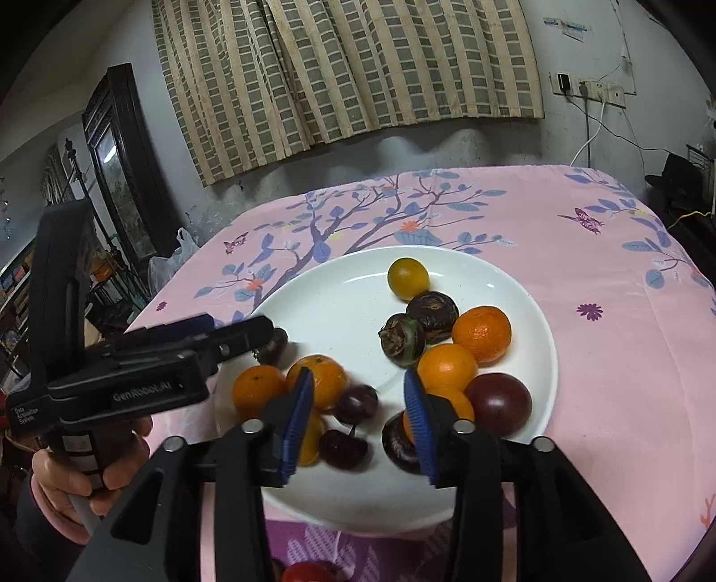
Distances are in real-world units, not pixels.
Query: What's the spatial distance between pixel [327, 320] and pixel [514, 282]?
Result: About 6.8 inches apart.
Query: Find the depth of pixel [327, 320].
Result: 10.4 inches, roughly.
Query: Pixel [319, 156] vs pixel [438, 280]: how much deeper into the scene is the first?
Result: 28.0 inches, approximately.
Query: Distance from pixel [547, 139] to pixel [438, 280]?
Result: My estimate is 35.9 inches.
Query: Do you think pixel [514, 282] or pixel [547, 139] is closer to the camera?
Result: Pixel [514, 282] is closest.
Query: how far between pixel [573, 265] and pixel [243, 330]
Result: Roughly 12.2 inches in a straight line.
